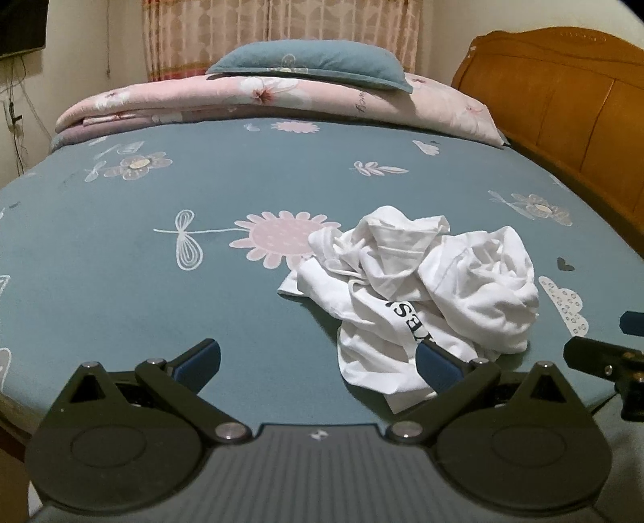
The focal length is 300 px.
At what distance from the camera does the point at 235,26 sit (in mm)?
1639

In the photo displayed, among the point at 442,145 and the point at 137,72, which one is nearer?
the point at 442,145

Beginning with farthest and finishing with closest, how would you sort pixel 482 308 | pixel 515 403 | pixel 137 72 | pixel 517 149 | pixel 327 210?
pixel 137 72, pixel 517 149, pixel 327 210, pixel 482 308, pixel 515 403

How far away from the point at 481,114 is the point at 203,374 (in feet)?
3.997

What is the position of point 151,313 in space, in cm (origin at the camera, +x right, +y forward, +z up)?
(-17.5, 27.4, -4.6)

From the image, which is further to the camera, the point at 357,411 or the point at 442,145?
the point at 442,145

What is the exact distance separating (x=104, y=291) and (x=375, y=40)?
8.328 ft

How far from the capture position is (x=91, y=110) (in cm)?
74.6

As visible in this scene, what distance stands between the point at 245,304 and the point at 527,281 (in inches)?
10.70

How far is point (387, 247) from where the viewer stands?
0.782 ft

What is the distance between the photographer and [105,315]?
26.4 centimetres

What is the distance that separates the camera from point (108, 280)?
30.5 centimetres

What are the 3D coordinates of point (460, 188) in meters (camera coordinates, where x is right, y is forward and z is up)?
(0.291, 0.564, 0.167)

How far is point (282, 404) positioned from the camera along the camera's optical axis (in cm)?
21.4

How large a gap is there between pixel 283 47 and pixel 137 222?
82.8 cm

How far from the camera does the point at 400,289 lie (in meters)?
0.234

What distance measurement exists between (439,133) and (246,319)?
1.001m

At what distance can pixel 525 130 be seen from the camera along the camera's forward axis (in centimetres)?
93.6

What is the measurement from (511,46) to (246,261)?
154.3 cm

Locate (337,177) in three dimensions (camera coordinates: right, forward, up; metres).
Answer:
(0.032, 0.548, 0.171)

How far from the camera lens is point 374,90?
885mm

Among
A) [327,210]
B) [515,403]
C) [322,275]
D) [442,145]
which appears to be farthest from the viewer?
[442,145]

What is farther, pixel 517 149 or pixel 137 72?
pixel 137 72
